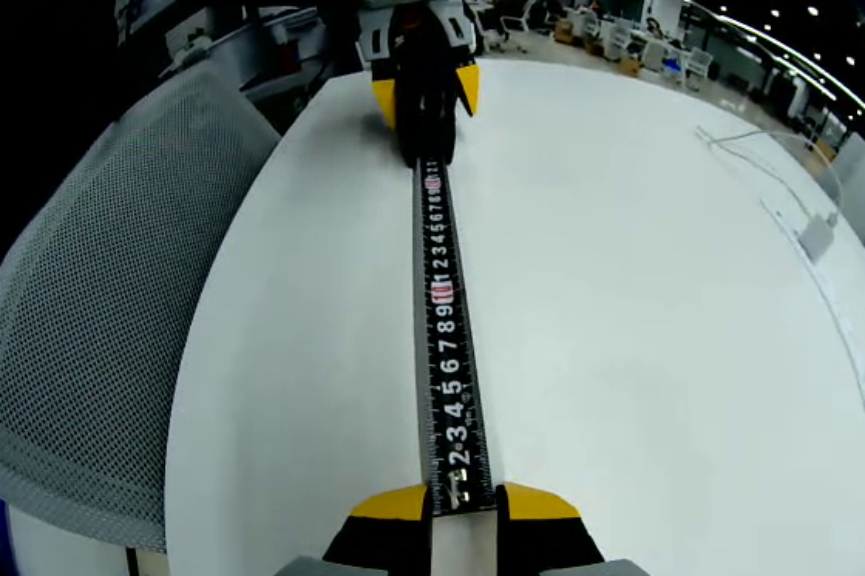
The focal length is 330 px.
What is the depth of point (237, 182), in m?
0.253
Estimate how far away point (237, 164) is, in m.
0.253
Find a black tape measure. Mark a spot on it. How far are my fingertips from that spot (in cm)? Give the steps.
Where the fingertips would meet: pixel (474, 473), depth ≈ 12.5 cm
Black tape measure: pixel (453, 431), depth ≈ 12.7 cm
Forward = object depth - fingertip depth = 12.7 - 12.5 = 0.2 cm
Right of the fingertips ≈ -0.9 cm
Down from the fingertips ≈ -1.9 cm
Straight-line distance = √(forward² + right² + down²) = √(0.2² + (-0.9)² + (-1.9)²) = 2.1 cm
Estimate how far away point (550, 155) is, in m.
0.254
